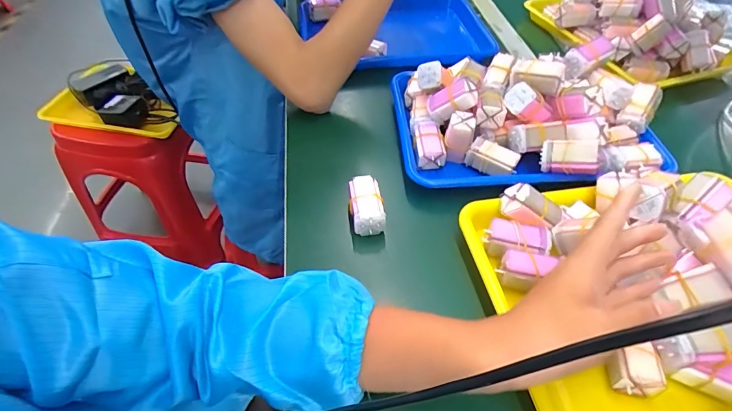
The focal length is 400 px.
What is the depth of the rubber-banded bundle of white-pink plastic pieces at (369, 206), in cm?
45.8
